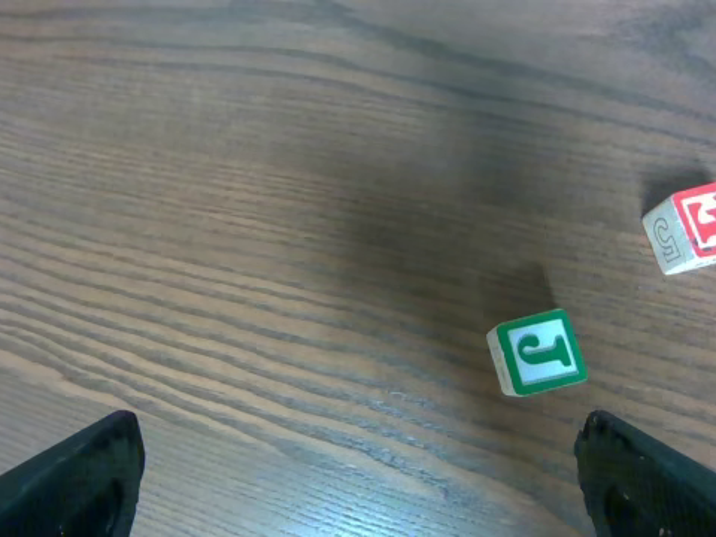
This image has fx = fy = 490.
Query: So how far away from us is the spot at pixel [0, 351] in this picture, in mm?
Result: 259 millimetres
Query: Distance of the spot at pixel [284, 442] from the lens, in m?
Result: 0.230 metres
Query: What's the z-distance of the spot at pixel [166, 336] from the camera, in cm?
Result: 24.9 centimetres
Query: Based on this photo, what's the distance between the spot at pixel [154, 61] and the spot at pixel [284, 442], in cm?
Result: 23.3 centimetres
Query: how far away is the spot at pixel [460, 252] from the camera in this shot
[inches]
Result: 9.5 inches
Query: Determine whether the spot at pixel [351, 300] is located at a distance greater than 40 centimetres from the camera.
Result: no
